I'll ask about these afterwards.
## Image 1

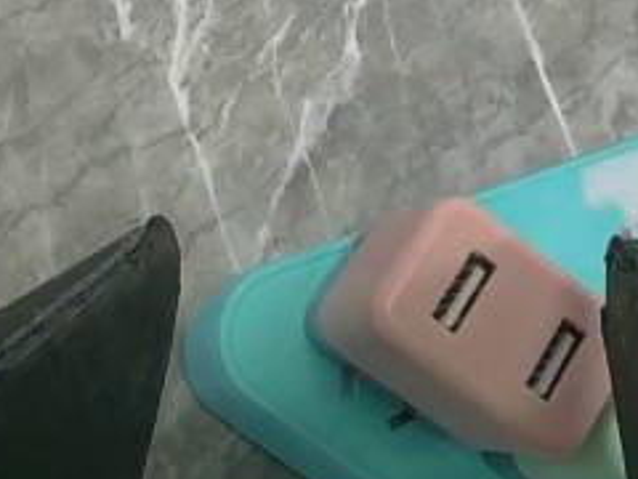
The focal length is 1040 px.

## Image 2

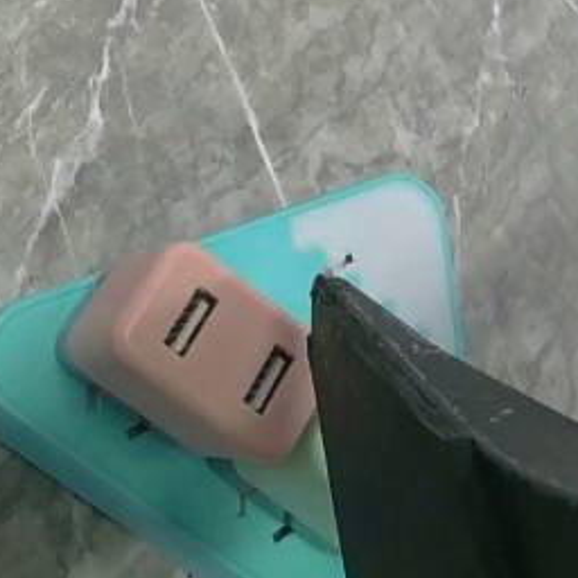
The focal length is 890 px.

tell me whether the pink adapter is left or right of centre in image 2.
left
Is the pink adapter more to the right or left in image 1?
right
